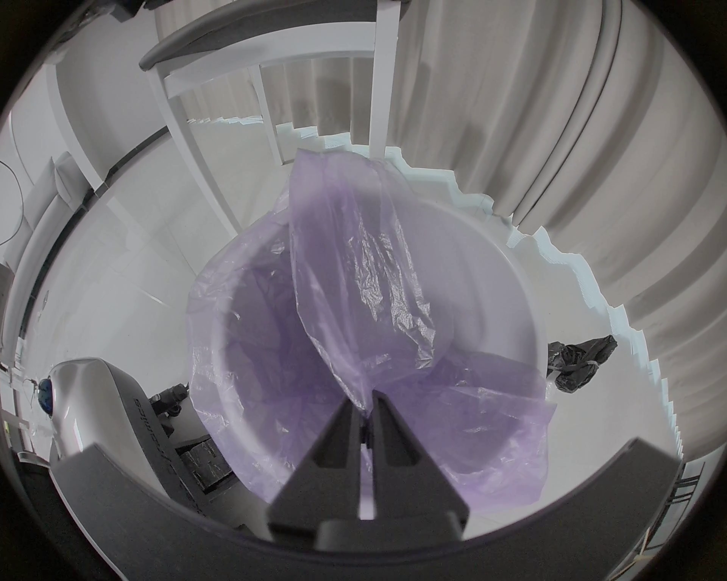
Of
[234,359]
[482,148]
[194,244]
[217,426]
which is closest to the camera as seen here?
[217,426]

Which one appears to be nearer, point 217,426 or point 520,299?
point 217,426

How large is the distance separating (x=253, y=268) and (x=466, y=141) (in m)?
0.659

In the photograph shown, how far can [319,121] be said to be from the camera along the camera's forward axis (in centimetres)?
62.8

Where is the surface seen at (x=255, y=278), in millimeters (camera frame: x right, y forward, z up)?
(-77, 130, 9)

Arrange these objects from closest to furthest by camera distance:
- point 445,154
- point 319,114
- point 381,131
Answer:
point 381,131 → point 445,154 → point 319,114

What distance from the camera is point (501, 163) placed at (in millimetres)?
424

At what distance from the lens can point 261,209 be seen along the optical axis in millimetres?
496

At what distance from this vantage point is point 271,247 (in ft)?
0.454

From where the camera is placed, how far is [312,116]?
70.3 centimetres

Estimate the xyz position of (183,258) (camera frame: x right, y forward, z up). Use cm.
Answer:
(-49.3, 41.8, 9.0)

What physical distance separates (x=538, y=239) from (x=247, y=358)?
0.771 meters

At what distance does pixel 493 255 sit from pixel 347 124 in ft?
2.786

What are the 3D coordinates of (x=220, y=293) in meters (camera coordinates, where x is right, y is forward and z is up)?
(-0.094, 0.113, -0.001)

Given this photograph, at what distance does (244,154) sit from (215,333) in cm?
96.1

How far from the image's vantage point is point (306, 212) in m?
0.119

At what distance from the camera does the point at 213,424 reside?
0.236ft

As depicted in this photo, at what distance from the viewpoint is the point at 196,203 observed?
0.526m

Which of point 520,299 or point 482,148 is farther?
point 482,148

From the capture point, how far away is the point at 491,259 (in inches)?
5.80

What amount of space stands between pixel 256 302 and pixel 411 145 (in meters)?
0.661

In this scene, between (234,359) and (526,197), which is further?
(526,197)

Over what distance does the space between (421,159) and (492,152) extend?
225 millimetres
